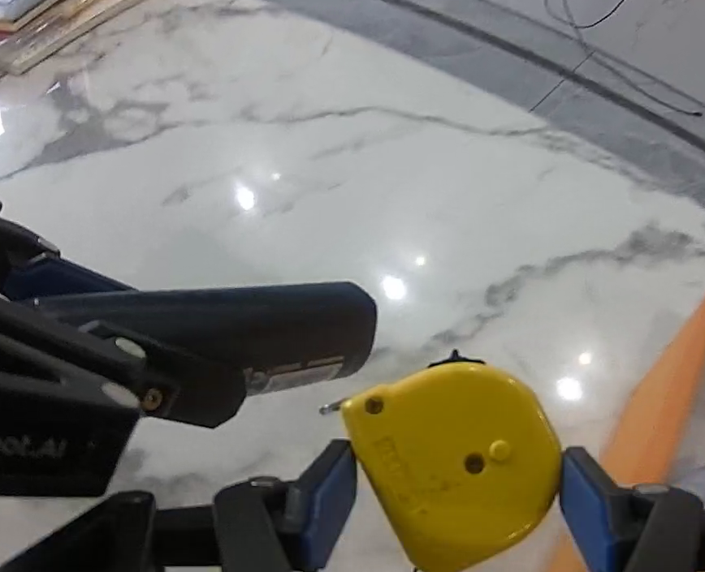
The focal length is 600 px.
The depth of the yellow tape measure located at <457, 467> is 13.5 centimeters.
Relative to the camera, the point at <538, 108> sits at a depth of 129.7 centimeters.
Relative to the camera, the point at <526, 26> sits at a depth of 156.7 centimeters.
